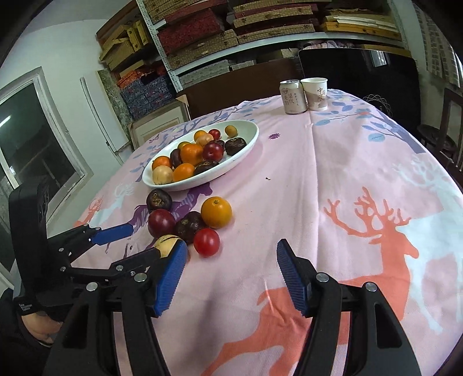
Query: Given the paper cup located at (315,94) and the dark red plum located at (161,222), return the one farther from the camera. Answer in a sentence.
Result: Of the paper cup located at (315,94) and the dark red plum located at (161,222), the one with the larger depth is the paper cup.
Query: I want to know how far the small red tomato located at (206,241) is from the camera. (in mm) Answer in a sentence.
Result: The camera is separated from the small red tomato located at (206,241) by 176 millimeters.
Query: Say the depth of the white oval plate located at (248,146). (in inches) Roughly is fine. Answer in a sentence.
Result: The white oval plate located at (248,146) has a depth from the camera of 11 inches.
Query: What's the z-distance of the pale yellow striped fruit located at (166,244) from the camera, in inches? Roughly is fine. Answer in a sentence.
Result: The camera is separated from the pale yellow striped fruit located at (166,244) by 7 inches.
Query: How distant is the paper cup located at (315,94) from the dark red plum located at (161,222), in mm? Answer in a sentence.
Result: Measured in 3D, the distance from the dark red plum located at (161,222) to the paper cup located at (315,94) is 444 millimeters.
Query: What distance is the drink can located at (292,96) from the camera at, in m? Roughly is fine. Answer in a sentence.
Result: The drink can located at (292,96) lies at roughly 0.39 meters from the camera.
